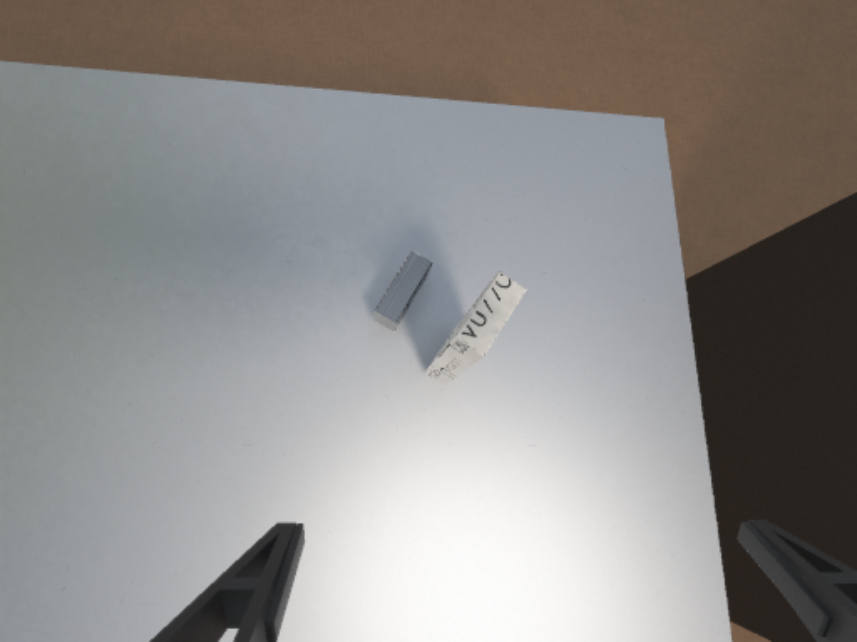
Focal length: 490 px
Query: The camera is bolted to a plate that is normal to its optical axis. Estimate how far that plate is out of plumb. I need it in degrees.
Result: 74
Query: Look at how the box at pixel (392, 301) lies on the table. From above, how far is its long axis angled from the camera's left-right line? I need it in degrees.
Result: 61
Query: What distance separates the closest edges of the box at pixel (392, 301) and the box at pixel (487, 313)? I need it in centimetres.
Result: 3.5
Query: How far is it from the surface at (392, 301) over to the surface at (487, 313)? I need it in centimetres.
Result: 11.1
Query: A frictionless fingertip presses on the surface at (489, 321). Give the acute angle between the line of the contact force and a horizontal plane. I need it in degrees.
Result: 90
